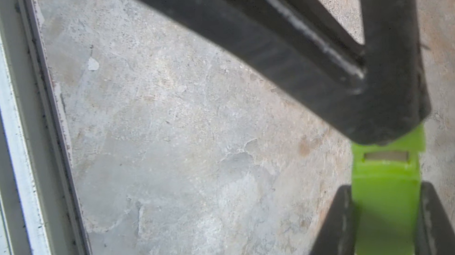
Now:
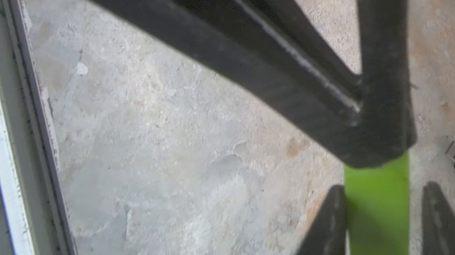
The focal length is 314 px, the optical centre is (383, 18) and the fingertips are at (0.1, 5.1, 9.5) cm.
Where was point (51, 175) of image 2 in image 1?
[66, 170]
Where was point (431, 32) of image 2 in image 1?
[449, 26]
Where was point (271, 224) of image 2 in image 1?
[283, 224]
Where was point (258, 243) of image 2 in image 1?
[269, 243]
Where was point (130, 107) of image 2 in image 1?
[141, 103]
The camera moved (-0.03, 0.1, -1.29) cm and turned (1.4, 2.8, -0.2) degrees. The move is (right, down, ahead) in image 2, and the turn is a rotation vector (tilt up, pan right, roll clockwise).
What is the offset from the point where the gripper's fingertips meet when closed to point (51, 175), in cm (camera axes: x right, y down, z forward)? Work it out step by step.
Match in image 1: (66, 170)
Lens distortion: small
With the camera's turn undone = (66, 170) rotated by (-1.4, -2.8, 0.2) degrees = (28, 187)
Shift in x = 28 - 51 = -23 px
Pixels from centre = 28 - 383 = -355 px
Depth = (focal length * move right - pixels from centre * move ahead) / shift = (314 * (-0.03) - (-355) * (-1.29)) / (-23) = (-9.42 - 457.95) / (-23) = -467.37 / (-23) = 20.3 cm
Right of the camera ≈ -21.5 cm
Down from the camera ≈ 9.4 cm
From the fingertips = (right, down, depth) - fingertips = (-21.5, 9.4, 20.3) - (0.1, 5.1, 9.5) = (-21.6, 4.3, 10.8) cm
Between the fingers? no
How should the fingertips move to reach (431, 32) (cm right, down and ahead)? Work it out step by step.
Match in image 1: (449, 26)
Lens distortion: small
With the camera's turn undone = (449, 26) rotated by (-1.4, -2.8, 0.2) degrees = (433, 34)
Shift in x = 433 - 431 = 2 px, too small to triangulate
Depth ≈ 27.7 cm
Right of the camera = (x - centre x) * depth / focal length = (431 - 383) * 27.7 / 314 = 4.2 cm
Down from the camera = (y - centre y) * depth / focal length = (32 - 18) * 27.7 / 314 = 1.2 cm
From the fingertips = (right, down, depth) - fingertips = (4.2, 1.2, 27.7) - (0.1, 5.1, 9.5) = (4.1, -3.9, 18.2) cm
Between the fingers? no
